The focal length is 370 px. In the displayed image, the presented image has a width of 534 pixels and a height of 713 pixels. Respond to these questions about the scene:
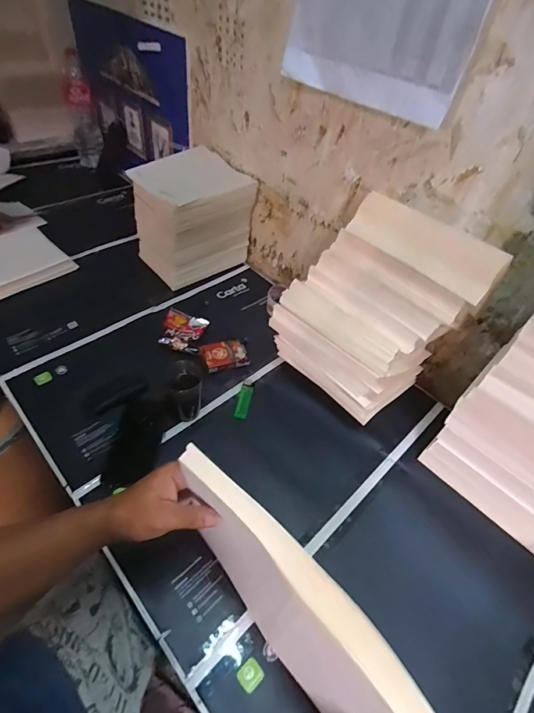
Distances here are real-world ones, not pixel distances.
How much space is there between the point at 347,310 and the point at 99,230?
0.93m

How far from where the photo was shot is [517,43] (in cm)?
43.2

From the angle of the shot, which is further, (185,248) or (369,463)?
(185,248)

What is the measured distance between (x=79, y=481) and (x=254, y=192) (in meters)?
0.68

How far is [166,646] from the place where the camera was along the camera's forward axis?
44.1 centimetres

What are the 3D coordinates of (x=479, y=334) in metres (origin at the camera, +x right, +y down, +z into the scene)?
(0.363, -0.038, 0.628)

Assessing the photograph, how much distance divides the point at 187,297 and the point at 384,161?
50.6 centimetres

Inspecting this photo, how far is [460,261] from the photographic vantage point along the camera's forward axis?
0.49m

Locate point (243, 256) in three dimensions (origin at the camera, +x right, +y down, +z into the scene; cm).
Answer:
(-6.2, -26.2, 96.1)

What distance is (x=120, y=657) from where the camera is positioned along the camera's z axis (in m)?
0.46

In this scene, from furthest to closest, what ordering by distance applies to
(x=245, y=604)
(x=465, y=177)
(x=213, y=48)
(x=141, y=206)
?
(x=141, y=206)
(x=213, y=48)
(x=465, y=177)
(x=245, y=604)

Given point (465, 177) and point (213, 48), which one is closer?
point (465, 177)

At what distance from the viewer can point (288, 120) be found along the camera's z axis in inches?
27.93

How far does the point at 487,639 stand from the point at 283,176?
846 mm

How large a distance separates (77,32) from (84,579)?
4.527 feet

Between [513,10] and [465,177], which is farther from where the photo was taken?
[465,177]

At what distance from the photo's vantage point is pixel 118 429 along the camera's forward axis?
62.9 cm

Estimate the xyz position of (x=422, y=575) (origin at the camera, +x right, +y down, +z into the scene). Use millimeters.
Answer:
(218, 309, 518)

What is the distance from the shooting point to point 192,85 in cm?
84.8

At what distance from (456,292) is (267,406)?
0.37m

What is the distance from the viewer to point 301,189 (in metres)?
0.76

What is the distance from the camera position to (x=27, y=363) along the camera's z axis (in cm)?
70.1

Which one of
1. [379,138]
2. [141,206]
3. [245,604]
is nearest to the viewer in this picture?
[245,604]
